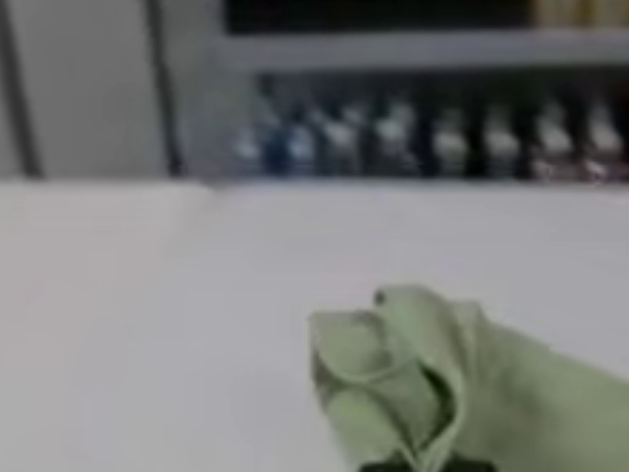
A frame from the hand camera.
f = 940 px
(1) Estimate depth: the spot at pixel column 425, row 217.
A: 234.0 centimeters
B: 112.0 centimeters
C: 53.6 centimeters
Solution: C: 53.6 centimeters
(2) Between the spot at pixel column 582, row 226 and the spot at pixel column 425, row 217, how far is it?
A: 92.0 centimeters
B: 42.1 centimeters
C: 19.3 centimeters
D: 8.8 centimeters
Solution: D: 8.8 centimeters
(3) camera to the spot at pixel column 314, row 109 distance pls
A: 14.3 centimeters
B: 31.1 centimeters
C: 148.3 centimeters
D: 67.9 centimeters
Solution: C: 148.3 centimeters
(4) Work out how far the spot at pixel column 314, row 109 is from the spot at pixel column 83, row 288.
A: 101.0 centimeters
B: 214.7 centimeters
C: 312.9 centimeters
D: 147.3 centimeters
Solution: A: 101.0 centimeters
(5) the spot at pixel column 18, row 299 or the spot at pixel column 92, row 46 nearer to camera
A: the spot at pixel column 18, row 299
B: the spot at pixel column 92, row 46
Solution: A: the spot at pixel column 18, row 299
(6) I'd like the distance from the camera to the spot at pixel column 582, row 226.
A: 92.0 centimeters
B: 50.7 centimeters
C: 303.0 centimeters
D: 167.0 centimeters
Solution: B: 50.7 centimeters
